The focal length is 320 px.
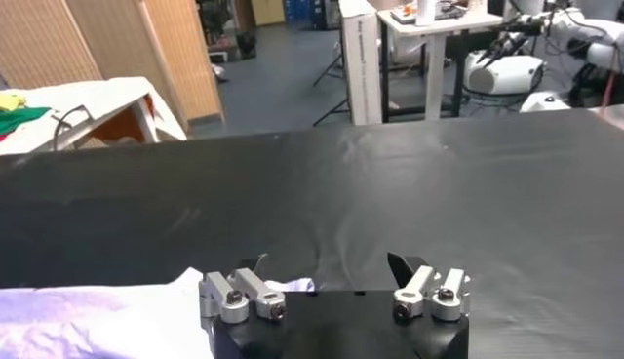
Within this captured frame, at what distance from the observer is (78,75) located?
2124 mm

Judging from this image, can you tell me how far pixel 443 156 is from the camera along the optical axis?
1.506ft

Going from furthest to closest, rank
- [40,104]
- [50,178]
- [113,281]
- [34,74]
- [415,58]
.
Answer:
1. [415,58]
2. [34,74]
3. [40,104]
4. [50,178]
5. [113,281]

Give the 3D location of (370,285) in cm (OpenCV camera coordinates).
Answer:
(5.2, 9.4, 30.0)

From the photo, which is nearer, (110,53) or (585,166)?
(585,166)

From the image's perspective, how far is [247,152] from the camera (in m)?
0.555

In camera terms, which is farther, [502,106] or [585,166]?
[502,106]

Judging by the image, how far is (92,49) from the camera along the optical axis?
2088mm

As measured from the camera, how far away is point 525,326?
9.75 inches

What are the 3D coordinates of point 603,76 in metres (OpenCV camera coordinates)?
(1.505, -0.564, 1.655)

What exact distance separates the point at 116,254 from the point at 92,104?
2.567 feet

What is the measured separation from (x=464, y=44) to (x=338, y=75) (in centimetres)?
163.8

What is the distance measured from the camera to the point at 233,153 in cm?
55.9

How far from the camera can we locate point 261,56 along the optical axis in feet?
15.768

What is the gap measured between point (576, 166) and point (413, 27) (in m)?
0.956

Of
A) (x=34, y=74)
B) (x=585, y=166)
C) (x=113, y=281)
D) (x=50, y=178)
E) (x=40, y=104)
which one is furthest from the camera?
(x=34, y=74)

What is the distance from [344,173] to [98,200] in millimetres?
383

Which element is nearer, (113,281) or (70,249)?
(113,281)

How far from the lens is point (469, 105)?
7.847 feet

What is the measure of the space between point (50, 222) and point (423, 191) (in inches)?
20.84

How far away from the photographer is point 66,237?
0.429 metres

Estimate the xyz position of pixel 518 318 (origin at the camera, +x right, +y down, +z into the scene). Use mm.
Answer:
(163, 106, 254)

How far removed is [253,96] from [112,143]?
2142 mm
